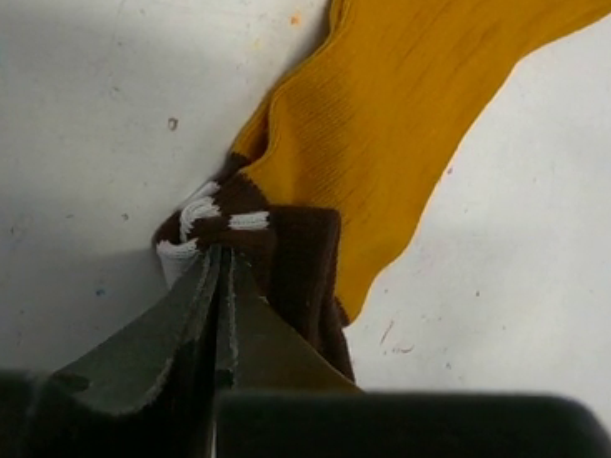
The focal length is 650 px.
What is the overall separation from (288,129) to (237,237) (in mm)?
31

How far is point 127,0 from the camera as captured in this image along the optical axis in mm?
124

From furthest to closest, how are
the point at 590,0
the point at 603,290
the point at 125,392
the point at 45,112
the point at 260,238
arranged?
the point at 603,290, the point at 590,0, the point at 260,238, the point at 45,112, the point at 125,392

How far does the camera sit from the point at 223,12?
142 millimetres

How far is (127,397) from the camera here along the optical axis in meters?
0.070

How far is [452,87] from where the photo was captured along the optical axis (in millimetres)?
209

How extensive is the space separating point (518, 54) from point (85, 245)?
173 millimetres

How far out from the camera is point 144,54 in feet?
0.428

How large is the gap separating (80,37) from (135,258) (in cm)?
5.0

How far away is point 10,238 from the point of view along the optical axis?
0.396ft

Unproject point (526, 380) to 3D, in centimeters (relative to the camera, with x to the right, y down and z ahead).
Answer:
(11.1, 7.6, 34.5)

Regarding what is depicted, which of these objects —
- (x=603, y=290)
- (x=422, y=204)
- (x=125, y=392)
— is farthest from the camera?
(x=603, y=290)

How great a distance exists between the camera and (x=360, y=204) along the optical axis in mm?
183

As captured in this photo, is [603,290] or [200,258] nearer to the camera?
[200,258]

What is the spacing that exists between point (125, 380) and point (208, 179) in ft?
0.271

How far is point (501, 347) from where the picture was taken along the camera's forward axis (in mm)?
310

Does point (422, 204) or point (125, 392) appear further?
point (422, 204)

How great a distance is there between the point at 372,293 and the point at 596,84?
17.1 centimetres

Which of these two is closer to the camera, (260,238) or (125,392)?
(125,392)

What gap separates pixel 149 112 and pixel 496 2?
5.20 inches

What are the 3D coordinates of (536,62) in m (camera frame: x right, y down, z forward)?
(0.090, -0.065, 0.260)

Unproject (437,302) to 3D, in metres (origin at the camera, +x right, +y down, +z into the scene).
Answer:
(0.049, 0.027, 0.253)

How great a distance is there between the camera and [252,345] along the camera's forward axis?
0.091 metres
